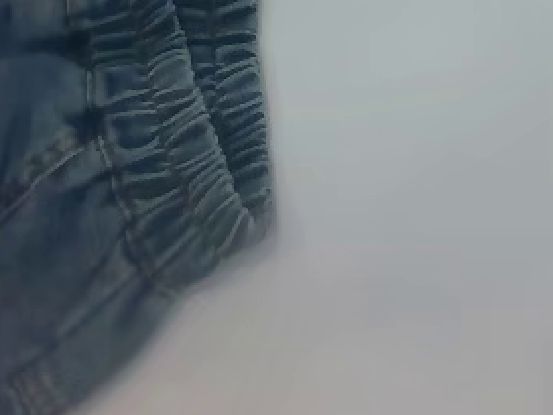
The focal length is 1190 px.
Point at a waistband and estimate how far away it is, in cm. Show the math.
Position in the image: (187, 26)
Endpoints: (88, 40), (255, 33)
Apparent size = sqrt((255 - 88)**2 + (40 - 33)**2) = 167 px
True size ~ 6.7 cm
Distance = focal length * true size / apparent size = 1190 * 6.7 / 167 = 47.7 cm
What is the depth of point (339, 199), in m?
0.46
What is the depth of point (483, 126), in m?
0.47
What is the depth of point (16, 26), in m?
0.50
